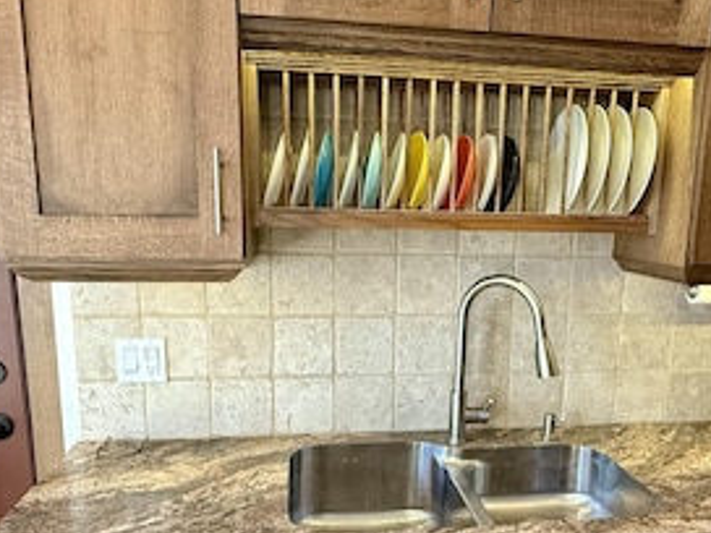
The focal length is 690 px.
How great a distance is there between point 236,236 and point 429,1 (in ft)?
1.85

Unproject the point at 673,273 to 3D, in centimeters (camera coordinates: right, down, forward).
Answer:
(71, 2, 147)

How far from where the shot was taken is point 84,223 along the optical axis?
1.34 meters

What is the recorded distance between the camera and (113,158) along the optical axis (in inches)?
52.8

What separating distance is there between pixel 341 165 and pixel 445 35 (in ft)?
1.09

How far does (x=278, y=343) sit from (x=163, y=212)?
1.64 feet

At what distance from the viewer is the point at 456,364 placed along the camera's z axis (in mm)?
1626

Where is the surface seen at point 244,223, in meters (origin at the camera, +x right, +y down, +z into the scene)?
(-0.20, -0.07, 1.37)

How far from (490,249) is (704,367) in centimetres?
72

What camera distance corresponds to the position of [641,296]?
1806 mm

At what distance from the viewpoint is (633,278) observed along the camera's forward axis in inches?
70.9

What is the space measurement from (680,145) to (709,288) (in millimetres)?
478

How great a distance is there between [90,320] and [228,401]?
37cm

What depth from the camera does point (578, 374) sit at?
5.91ft

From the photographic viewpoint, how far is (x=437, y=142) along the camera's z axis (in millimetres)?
1488

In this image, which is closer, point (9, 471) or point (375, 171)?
point (375, 171)

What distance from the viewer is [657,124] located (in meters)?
1.51

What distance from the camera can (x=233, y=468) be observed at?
153 centimetres

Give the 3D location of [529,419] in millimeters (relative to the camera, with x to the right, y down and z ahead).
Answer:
(479, 422, 1803)

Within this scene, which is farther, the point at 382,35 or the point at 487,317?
the point at 487,317

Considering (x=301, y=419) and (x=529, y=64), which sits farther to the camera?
(x=301, y=419)
